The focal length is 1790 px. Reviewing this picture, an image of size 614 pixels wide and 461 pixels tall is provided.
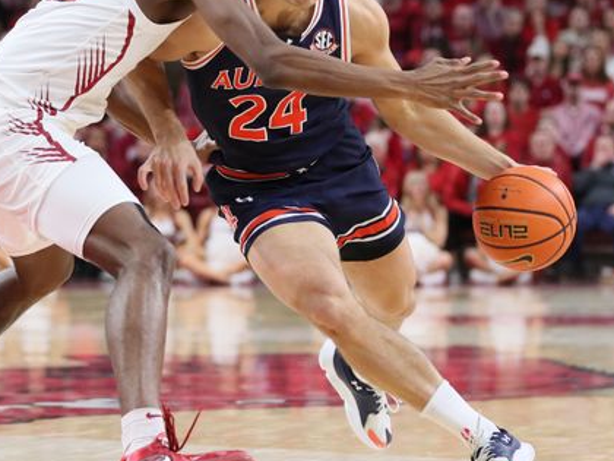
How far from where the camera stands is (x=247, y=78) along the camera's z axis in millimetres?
5494

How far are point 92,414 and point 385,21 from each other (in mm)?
2020

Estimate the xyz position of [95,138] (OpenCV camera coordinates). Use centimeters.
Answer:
(-190, -83, 1605)

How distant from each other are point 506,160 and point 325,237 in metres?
0.68

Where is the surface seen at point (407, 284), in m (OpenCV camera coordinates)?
(0.32, 0.18, 5.81)

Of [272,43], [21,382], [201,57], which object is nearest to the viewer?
[272,43]

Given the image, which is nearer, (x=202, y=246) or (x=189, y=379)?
(x=189, y=379)

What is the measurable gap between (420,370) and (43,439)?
1.65 meters

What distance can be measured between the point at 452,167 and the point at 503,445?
435 inches

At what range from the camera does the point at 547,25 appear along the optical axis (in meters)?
17.6

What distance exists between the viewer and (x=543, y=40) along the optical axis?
56.3 feet

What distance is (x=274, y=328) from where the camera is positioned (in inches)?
435

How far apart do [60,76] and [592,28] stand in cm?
1315

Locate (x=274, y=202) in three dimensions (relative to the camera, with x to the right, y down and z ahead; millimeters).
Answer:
(-102, -86, 5518)

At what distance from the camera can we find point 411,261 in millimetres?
5855

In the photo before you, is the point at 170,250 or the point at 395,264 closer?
the point at 170,250

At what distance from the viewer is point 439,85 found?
445 centimetres

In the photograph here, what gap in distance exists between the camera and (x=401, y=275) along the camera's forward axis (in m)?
5.80

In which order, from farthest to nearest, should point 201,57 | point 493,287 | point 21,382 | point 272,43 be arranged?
point 493,287 → point 21,382 → point 201,57 → point 272,43

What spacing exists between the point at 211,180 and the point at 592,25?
12.4m

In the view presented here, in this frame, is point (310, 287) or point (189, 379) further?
point (189, 379)

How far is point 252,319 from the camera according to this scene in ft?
38.7

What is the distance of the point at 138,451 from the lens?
4323 mm
